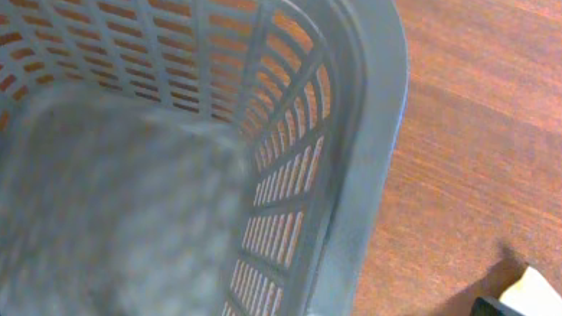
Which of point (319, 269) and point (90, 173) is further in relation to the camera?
point (90, 173)

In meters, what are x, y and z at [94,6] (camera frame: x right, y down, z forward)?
(-0.112, -0.091, 0.272)

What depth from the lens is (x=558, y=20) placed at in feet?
1.718

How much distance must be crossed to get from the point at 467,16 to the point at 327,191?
41.4cm

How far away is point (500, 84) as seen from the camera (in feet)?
1.657

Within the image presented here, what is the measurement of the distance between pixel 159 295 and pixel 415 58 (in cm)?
34.7

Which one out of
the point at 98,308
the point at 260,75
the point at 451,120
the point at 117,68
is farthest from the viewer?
the point at 451,120

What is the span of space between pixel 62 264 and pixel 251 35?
283 millimetres

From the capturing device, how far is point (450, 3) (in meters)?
0.516

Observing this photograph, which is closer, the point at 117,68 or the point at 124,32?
the point at 124,32

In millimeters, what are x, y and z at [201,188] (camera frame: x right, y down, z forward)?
(-74, 28, 424)

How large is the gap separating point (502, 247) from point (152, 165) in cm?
34.7

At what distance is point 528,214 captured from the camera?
0.483 metres

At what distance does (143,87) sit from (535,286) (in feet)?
1.322

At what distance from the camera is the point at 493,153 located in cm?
49.1

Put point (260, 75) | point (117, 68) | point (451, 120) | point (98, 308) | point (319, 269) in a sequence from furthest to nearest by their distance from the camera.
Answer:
point (451, 120) > point (98, 308) > point (117, 68) > point (260, 75) > point (319, 269)

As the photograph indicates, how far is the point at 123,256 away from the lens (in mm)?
406

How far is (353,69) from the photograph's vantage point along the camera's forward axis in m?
0.185

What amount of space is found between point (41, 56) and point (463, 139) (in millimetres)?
405

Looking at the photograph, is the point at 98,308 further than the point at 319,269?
Yes

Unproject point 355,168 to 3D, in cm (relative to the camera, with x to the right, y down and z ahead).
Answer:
(2.7, 0.4, 17.6)

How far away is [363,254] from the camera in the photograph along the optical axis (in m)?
0.172

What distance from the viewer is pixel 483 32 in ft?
1.684
